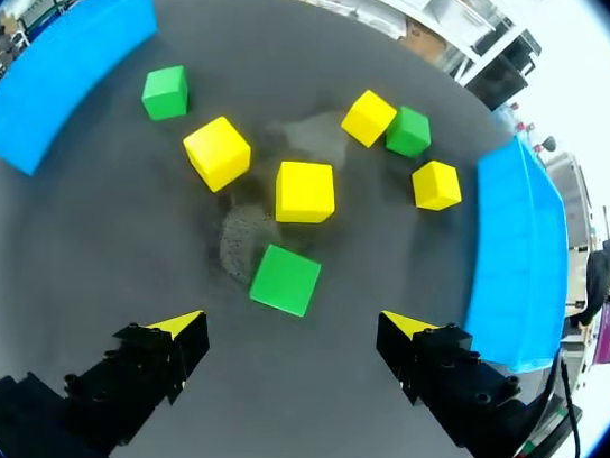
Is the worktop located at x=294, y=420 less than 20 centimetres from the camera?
Yes.
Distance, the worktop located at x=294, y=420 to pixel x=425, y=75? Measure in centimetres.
38.5
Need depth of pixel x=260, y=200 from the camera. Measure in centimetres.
15.1
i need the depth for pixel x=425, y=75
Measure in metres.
0.232
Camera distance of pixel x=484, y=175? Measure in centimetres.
20.5
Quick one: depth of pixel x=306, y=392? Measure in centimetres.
13.0
